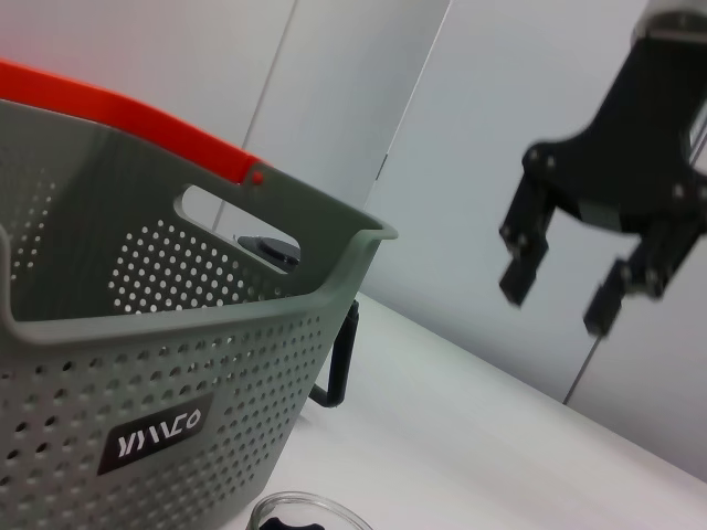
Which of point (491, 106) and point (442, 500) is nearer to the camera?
point (442, 500)

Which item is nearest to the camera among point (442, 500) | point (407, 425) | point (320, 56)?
point (442, 500)

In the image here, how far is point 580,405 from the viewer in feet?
3.151

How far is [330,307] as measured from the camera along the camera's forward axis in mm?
348

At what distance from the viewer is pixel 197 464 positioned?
0.312m

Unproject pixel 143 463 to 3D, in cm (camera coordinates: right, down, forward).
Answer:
(-8.1, 7.8, 27.2)

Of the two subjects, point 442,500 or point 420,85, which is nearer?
point 442,500

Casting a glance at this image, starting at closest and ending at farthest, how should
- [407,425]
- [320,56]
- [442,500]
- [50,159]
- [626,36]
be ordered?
[50,159], [442,500], [407,425], [320,56], [626,36]

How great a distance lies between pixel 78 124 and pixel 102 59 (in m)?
0.062

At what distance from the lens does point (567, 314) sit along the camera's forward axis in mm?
960

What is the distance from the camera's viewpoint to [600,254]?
0.935m

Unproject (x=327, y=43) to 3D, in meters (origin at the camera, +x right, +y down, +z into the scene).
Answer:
(-0.021, -0.256, 0.764)

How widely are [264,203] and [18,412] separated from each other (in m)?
0.277

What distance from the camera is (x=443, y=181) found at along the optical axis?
1018 millimetres

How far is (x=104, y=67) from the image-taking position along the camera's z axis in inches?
19.87

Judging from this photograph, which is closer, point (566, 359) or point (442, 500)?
point (442, 500)

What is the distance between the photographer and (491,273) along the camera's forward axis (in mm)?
1001

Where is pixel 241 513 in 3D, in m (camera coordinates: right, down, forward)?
(-0.064, 0.150, 0.416)

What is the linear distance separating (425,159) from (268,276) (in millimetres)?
613

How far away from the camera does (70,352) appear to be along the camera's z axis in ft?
0.681

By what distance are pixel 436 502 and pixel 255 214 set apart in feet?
0.861

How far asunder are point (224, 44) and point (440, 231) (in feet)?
1.662

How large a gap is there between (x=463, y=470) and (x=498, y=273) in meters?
0.451
